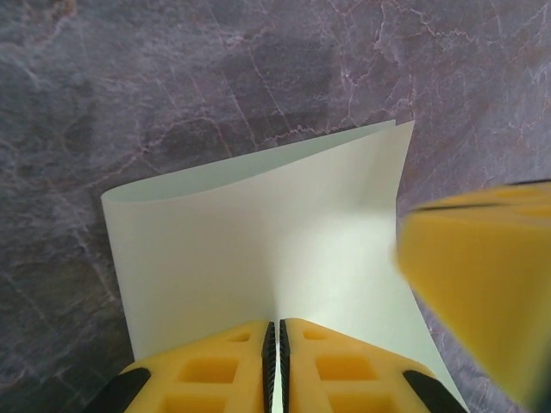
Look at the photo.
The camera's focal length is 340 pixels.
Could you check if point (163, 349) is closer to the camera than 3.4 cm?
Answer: no
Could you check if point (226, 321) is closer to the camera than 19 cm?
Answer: yes
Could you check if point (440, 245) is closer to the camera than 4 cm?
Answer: no
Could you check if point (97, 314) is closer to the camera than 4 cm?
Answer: no
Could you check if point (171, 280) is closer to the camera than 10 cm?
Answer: yes
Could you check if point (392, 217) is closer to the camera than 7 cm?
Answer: no
